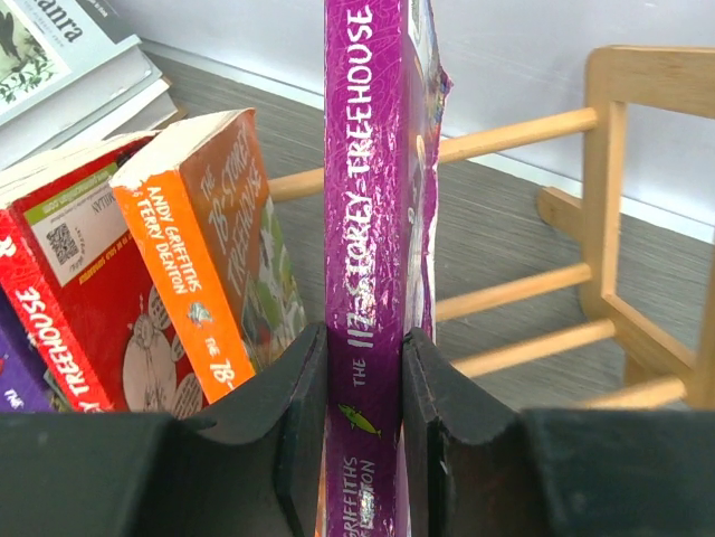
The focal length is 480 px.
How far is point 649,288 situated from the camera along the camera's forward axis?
0.405 m

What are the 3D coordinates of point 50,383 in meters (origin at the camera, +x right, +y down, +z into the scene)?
(-0.116, 0.043, 0.185)

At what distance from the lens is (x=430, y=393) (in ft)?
0.293

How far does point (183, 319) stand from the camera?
0.180 metres

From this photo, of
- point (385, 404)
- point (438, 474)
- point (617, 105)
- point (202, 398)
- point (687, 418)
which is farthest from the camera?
point (617, 105)

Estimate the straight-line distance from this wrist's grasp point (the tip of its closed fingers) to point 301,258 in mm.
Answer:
275

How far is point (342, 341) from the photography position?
132 millimetres

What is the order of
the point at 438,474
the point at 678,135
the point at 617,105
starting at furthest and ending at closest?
1. the point at 678,135
2. the point at 617,105
3. the point at 438,474

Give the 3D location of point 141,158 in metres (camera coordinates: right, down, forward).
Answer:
(-0.077, -0.039, 0.174)

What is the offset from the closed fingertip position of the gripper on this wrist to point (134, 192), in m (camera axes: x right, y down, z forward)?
(-0.074, -0.044, 0.009)

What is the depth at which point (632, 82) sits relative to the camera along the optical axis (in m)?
0.272

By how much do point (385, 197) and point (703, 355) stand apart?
24.8 cm

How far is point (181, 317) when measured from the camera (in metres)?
0.180

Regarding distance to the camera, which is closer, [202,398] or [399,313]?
[399,313]

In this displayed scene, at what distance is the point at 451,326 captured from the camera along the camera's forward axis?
397 millimetres

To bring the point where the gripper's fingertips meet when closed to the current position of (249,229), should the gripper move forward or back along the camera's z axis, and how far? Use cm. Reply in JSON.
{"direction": "forward", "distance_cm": 7.6}

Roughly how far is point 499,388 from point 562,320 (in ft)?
0.261

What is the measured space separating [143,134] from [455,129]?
30.7 centimetres

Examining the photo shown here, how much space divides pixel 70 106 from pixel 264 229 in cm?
26.0

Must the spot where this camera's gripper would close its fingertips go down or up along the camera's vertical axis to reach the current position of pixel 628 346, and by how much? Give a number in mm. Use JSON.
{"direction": "down", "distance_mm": 36}

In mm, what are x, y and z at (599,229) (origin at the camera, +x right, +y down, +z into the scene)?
(176, -28, 344)

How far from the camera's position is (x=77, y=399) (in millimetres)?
186

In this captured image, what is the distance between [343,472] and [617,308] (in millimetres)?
288

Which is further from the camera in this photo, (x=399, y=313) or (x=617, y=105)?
(x=617, y=105)

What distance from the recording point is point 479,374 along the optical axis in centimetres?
34.9

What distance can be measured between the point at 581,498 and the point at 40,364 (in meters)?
0.203

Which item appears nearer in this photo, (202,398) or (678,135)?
(202,398)
